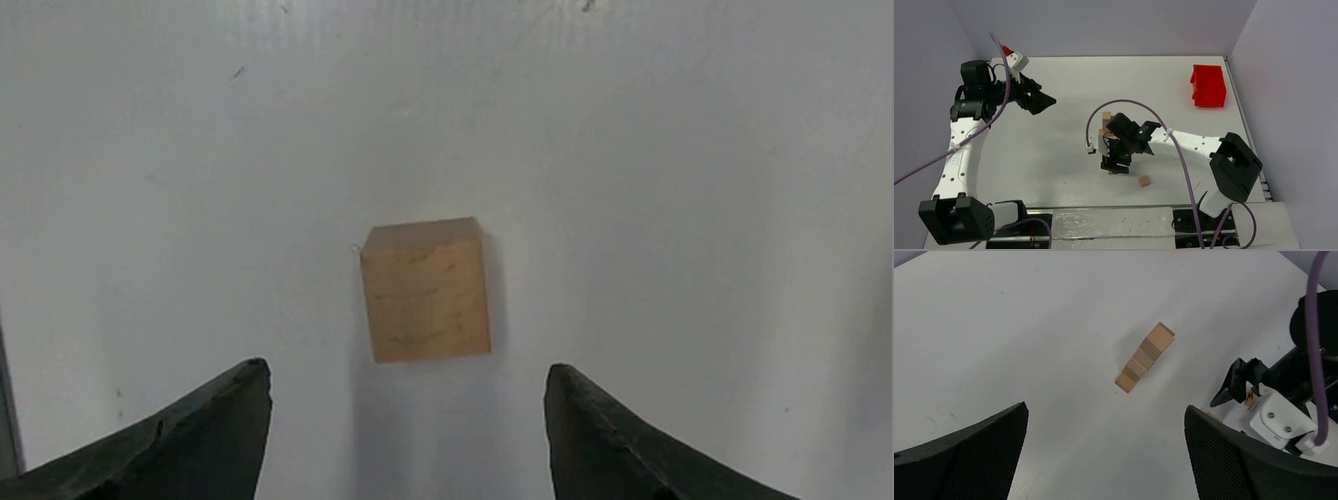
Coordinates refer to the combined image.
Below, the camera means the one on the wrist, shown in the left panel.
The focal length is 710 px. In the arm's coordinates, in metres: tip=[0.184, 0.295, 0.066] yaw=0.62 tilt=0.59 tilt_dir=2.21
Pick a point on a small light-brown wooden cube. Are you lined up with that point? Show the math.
Small light-brown wooden cube: at (425, 290)
Where the gripper would land: (411, 333)
Error right in the picture ≈ 0.003 m
Error up in the picture ≈ 0.011 m
Picture right, in the arm's axes = (cos(yaw), sin(yaw)) = (cos(0.62), sin(0.62)) = (0.814, 0.581)
Picture up, in the arm's axes = (-sin(yaw), cos(yaw)) = (-0.581, 0.814)
Move = error right · picture right + error up · picture up = 0.003 · (0.814, 0.581) + 0.011 · (-0.581, 0.814) = (-0.004, 0.011) m
Goal = tip + move = (0.184, 0.295) + (-0.004, 0.011) = (0.180, 0.306) m
Distance to move = √((-0.004)² + 0.011²) = 0.012 m
Lined up (within 0.02 m)? 0.012 < 0.02, so yes
